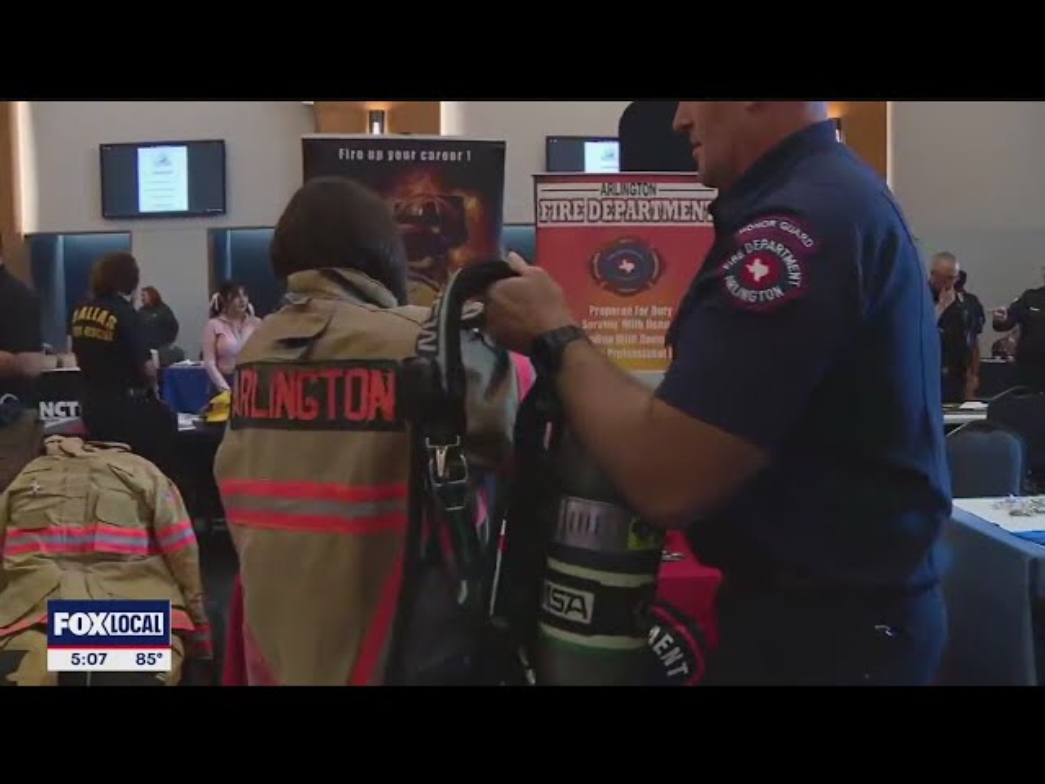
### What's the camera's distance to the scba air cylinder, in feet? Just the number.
8.3

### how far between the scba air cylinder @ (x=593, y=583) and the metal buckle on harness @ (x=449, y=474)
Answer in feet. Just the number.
0.9

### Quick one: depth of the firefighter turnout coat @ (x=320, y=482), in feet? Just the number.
9.2

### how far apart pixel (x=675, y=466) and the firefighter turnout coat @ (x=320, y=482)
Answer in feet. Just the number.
2.4

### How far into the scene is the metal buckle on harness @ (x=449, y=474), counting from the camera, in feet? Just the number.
8.5

